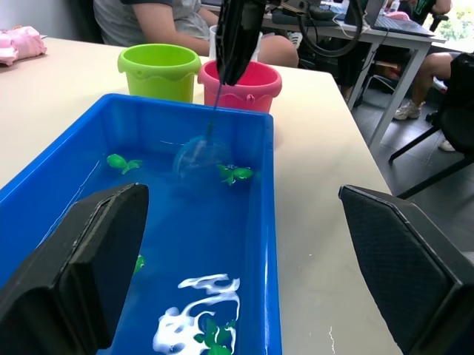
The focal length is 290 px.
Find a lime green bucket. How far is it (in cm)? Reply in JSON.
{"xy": [159, 68], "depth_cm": 38.1}
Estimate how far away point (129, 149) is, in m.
0.35
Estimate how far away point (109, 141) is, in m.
0.33
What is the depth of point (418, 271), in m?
0.06
